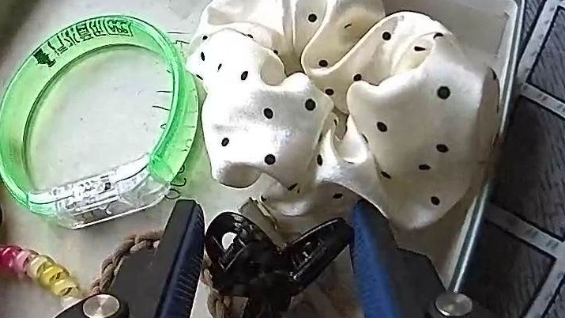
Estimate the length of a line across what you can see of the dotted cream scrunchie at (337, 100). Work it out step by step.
Real size ~ 6.1 cm
Edge pixels: (271, 212), (385, 16)
Apparent size = sqrt((385 - 271)**2 + (212 - 16)**2) = 227 px
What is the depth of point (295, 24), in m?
0.135
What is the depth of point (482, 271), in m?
0.124
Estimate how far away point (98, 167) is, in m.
0.156
